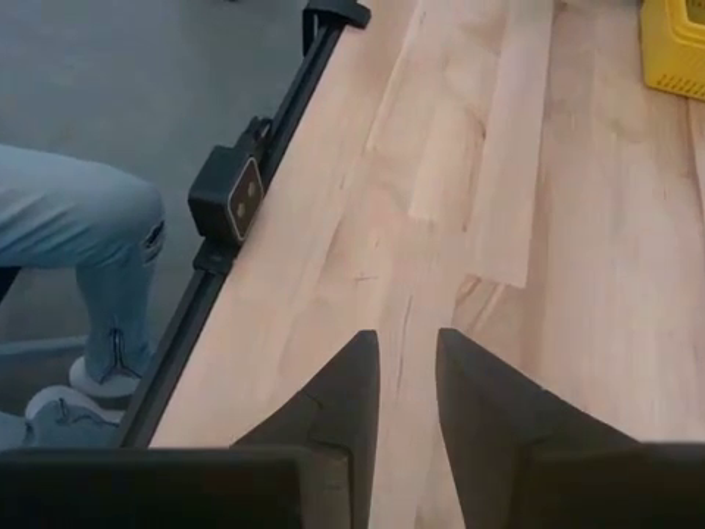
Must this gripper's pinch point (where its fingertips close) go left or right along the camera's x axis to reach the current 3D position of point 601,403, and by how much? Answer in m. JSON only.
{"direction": "right", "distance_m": 0.142}

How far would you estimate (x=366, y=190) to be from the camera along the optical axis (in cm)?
35.9

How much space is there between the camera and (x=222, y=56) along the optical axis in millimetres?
1697

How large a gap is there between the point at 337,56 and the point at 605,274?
0.293 metres

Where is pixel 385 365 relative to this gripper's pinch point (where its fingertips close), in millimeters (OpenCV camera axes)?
(7, 42, 183)

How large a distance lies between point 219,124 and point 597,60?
4.222 ft

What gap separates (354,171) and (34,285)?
1.162m

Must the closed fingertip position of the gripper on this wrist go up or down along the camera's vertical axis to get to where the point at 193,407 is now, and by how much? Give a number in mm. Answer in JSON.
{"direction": "down", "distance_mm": 62}

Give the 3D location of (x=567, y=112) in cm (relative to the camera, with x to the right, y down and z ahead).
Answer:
(19.3, -13.6, 42.1)

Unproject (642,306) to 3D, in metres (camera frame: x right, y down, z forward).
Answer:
(0.205, 0.030, 0.328)

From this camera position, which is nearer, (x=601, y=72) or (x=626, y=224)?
(x=626, y=224)

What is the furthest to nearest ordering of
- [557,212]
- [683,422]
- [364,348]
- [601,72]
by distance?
[601,72], [557,212], [683,422], [364,348]

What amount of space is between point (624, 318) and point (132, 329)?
844mm

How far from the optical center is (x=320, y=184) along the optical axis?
1.176 ft

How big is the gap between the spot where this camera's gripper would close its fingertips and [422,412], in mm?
186

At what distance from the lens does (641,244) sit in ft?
1.161

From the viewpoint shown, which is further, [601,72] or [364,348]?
[601,72]

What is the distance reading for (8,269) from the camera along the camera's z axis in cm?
60.7

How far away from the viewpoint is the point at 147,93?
158.0 cm

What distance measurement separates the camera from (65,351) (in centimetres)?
107.6

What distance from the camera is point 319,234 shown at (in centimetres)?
33.6

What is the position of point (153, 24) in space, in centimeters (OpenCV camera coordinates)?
(-72.6, -87.7, 175.5)

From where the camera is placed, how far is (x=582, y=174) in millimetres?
385

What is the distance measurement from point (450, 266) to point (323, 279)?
88 millimetres

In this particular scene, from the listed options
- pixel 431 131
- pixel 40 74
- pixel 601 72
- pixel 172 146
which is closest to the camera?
pixel 431 131

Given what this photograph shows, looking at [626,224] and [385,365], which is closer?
[385,365]

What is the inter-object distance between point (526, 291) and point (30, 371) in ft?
3.854
